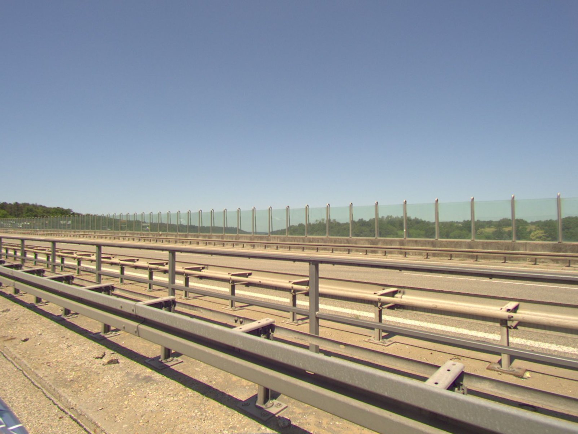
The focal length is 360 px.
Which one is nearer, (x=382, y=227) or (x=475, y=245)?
(x=475, y=245)

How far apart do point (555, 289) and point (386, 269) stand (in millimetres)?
6230

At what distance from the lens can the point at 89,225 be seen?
5518 cm

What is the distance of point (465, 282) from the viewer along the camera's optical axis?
11.4 metres

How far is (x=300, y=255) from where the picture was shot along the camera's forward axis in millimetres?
26549

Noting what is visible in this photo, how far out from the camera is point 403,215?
24025 millimetres

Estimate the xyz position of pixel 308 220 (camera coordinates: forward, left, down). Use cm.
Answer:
(2905, -154, 30)

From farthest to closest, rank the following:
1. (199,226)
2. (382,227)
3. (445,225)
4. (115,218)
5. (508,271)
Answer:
(115,218) > (199,226) > (382,227) > (445,225) > (508,271)

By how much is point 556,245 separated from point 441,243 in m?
5.49

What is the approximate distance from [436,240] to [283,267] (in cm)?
1162

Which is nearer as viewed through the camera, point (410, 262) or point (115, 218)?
point (410, 262)

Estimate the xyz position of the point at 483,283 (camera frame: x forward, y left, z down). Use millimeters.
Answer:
(11469, -6016, 1988)

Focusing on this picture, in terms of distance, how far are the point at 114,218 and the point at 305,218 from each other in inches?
1330

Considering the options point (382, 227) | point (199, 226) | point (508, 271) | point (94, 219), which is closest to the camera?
point (508, 271)

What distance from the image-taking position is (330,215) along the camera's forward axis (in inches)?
1100

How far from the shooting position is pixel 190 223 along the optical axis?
3909 cm

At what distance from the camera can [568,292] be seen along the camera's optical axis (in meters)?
9.72

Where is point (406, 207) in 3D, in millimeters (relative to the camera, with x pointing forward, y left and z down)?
(24134, -7715, -628)

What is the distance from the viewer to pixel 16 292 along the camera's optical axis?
6803 mm

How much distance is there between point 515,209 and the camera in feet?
66.4

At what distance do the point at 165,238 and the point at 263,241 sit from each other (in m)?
15.6

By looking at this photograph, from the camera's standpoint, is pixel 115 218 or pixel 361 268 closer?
pixel 361 268

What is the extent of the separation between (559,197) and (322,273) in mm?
13925
